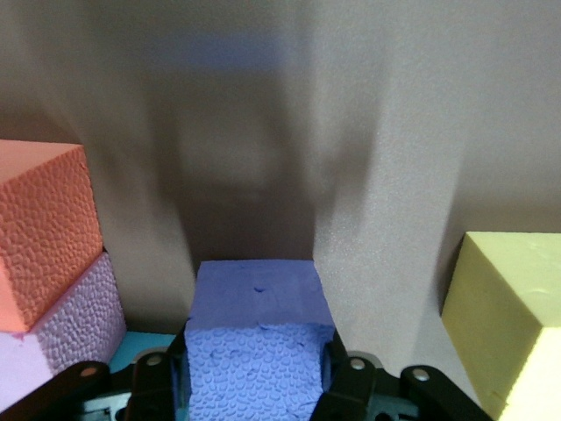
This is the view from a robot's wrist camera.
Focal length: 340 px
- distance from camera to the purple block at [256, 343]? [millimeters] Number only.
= 126
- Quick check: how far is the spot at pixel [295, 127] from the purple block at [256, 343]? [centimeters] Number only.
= 9.0
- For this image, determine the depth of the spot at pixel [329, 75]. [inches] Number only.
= 5.4
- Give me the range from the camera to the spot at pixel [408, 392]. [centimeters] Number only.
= 10.4
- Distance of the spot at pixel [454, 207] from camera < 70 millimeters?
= No
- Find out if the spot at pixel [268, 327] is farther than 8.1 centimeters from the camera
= Yes
